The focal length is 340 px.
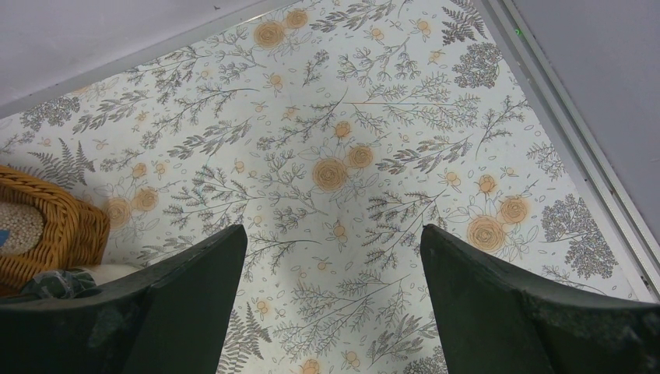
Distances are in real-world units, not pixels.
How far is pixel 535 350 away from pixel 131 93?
500 mm

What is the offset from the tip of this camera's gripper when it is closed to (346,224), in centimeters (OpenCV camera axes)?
(1.6, 1.9, 22.6)

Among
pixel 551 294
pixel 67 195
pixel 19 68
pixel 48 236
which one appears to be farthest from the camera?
pixel 19 68

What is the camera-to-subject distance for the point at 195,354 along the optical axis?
0.321 ft

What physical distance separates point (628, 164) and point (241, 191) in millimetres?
446

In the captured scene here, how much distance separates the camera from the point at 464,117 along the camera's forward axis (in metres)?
0.388

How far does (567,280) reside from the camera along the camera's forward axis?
34.4 cm

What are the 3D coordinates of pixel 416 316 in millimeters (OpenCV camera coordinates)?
(86, 131, 350)

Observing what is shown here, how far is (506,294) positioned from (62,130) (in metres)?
0.535

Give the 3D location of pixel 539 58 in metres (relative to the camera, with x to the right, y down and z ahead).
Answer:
(0.268, -0.171, 0.433)

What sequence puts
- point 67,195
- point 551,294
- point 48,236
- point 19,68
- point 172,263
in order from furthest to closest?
point 19,68 → point 48,236 → point 67,195 → point 172,263 → point 551,294

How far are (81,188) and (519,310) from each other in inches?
19.27

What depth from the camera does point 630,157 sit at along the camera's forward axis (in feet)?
1.233

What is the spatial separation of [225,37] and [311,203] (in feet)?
0.821

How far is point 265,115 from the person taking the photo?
40.9 cm

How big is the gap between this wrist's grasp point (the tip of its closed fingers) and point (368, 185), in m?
0.237

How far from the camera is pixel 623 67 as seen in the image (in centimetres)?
34.6

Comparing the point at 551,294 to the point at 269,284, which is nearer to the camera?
the point at 551,294

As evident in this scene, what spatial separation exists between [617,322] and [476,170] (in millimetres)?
353

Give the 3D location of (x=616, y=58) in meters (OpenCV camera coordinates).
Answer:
(0.297, -0.138, 0.349)

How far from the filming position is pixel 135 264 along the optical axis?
38.6 centimetres

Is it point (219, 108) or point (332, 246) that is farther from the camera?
point (219, 108)

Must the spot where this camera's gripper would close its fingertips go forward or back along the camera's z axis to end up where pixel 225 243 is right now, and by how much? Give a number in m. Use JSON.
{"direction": "back", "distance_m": 0.025}

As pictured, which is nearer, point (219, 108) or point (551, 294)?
point (551, 294)

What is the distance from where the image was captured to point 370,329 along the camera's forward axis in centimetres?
35.2

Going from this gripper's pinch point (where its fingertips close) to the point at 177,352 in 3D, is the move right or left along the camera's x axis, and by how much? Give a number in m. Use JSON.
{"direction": "left", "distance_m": 0.040}

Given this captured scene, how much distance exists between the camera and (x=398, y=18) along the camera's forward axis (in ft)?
1.380
